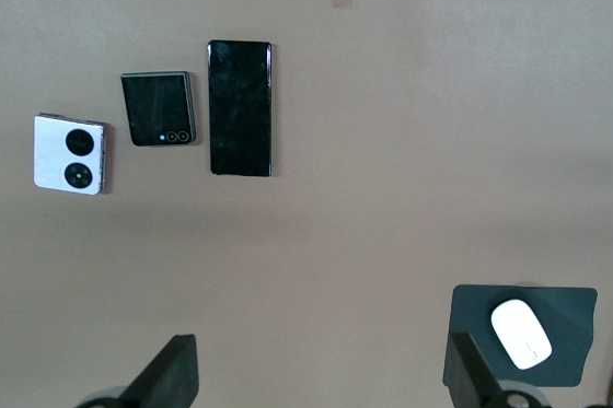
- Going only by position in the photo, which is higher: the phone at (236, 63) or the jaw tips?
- the phone at (236, 63)
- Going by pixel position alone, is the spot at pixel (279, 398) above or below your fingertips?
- below
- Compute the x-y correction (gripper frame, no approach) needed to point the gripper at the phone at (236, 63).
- 122 millimeters left; 167 millimeters up
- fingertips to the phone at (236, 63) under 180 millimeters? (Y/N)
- N
